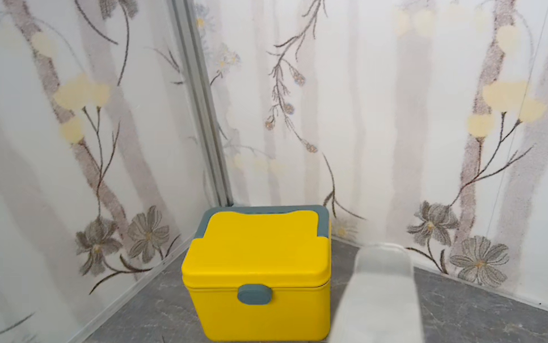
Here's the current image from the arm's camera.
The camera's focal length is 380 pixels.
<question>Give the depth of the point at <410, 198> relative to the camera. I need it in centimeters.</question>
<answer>Approx. 67.6 centimeters</answer>
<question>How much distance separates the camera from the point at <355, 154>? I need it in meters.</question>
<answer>Approx. 0.709 meters</answer>
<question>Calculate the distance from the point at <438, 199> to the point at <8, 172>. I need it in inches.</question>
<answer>Approx. 26.2 inches</answer>
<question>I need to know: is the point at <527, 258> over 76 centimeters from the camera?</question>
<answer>No</answer>
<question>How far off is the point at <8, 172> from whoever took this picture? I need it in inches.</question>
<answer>Approx. 23.6 inches</answer>
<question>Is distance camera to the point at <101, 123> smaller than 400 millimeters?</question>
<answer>No</answer>
